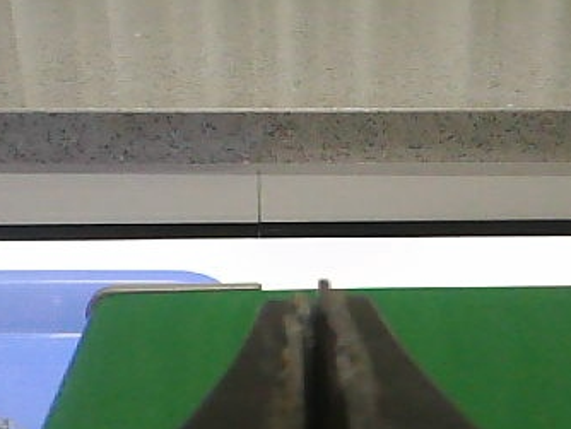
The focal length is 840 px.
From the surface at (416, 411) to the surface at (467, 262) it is 49.1cm.
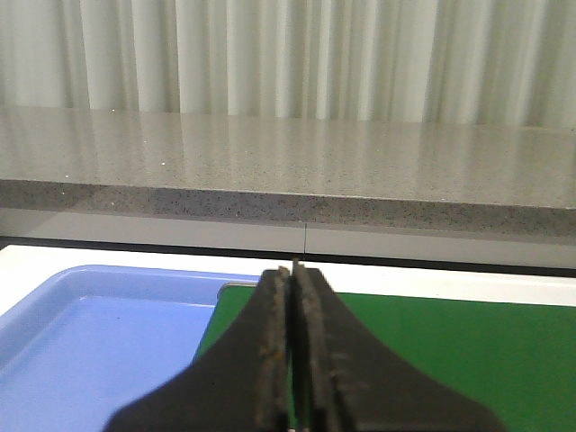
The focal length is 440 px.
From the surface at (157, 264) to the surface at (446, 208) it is 37.8cm.
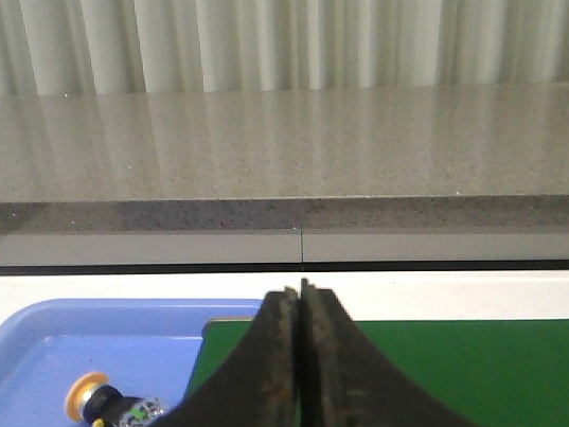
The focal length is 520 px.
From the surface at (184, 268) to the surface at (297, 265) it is 13.5cm.
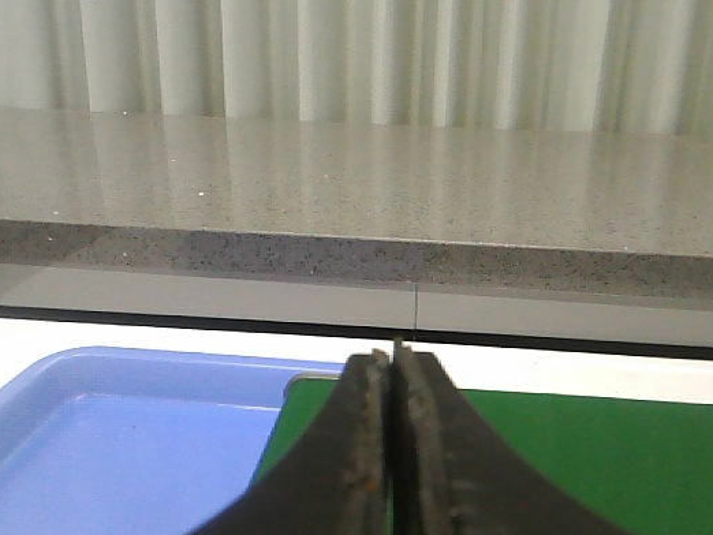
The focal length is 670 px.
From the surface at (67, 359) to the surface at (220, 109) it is 76.8cm.
